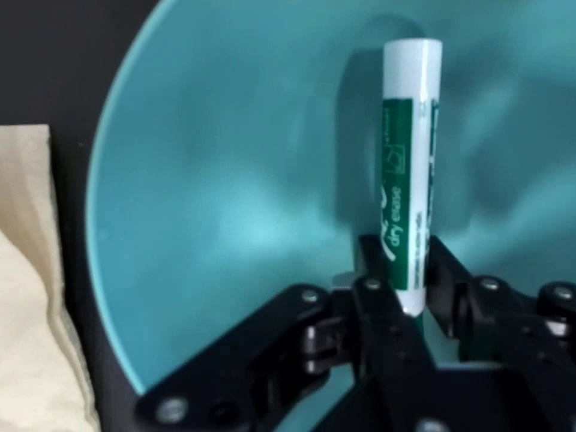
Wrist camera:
<question>Depth estimate for the green marker at pixel <410, 174>, please.</question>
<answer>About 13.7 cm.</answer>
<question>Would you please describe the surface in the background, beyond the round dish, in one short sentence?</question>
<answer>It is a dark, nearly black surface.</answer>
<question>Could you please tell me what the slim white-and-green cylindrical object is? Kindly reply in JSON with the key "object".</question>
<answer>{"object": "dry erase marker"}</answer>
<question>Report the depth value at the blue bowl at pixel <190, 180>.</question>
<answer>Approximately 14.7 cm.</answer>
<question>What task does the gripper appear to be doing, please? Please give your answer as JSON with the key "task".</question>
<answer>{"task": "picking up or placing a marker"}</answer>
